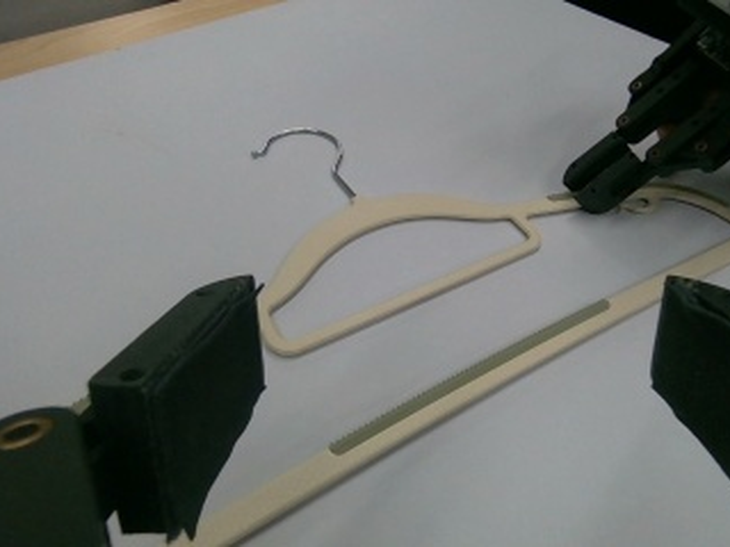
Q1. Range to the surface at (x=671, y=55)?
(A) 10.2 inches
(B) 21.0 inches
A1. A

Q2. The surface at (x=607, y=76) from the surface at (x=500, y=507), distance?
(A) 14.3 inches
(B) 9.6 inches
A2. A

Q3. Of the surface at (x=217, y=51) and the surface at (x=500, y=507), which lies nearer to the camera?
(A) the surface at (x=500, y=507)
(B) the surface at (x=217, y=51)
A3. A

